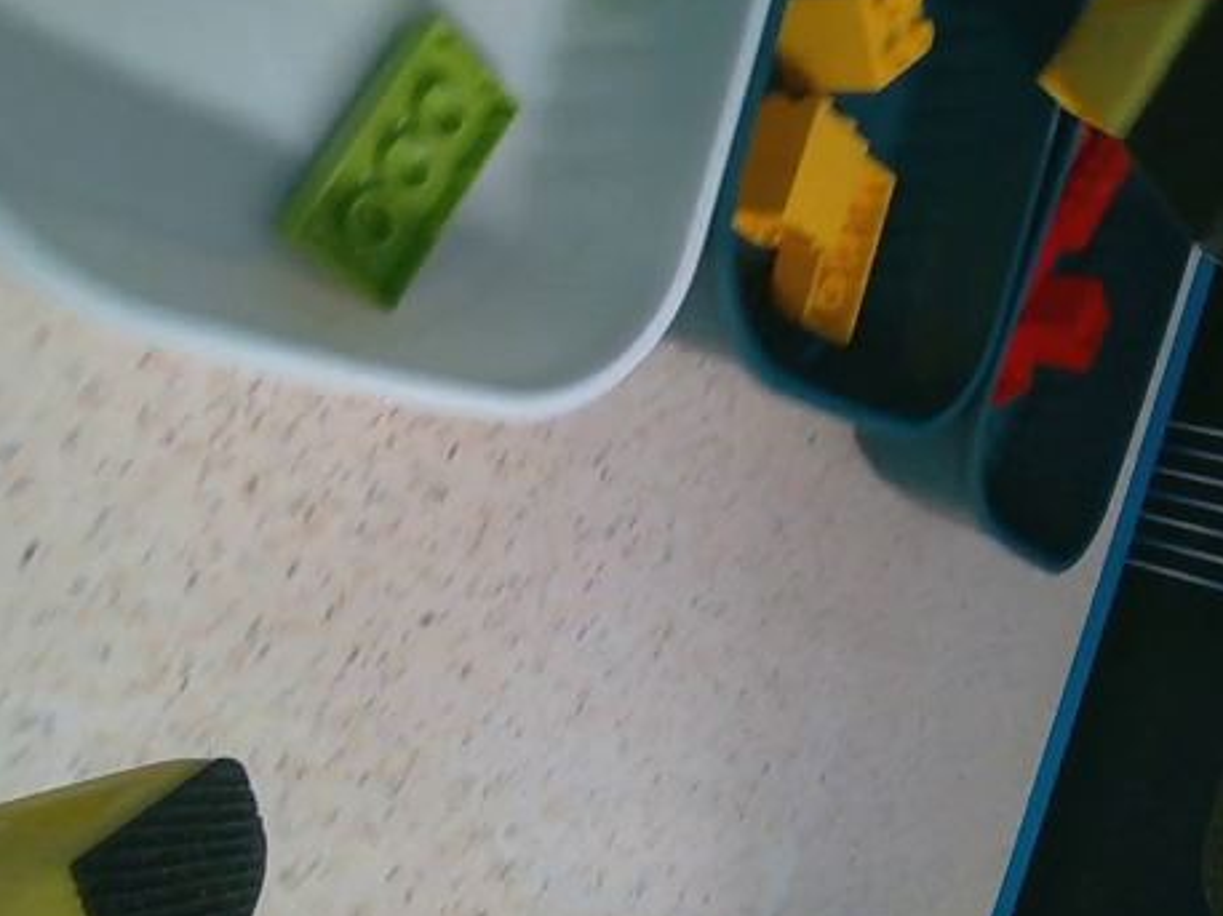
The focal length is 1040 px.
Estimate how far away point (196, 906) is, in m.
0.08
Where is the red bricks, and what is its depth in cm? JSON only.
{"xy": [1053, 319], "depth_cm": 49.0}
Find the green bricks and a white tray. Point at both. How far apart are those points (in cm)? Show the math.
Green bricks: at (401, 158), depth ≈ 24.5 cm
White tray: at (535, 369), depth ≈ 23.7 cm
Difference in the image plane ≈ 6.0 cm
Depth difference = 24.5 - 23.7 = 0.8 cm
Total distance = √(difference in the image plane² + depth difference²) = √(6.0² + 0.8²) = 6.1 cm
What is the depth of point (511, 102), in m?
0.26
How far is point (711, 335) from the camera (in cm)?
28.1
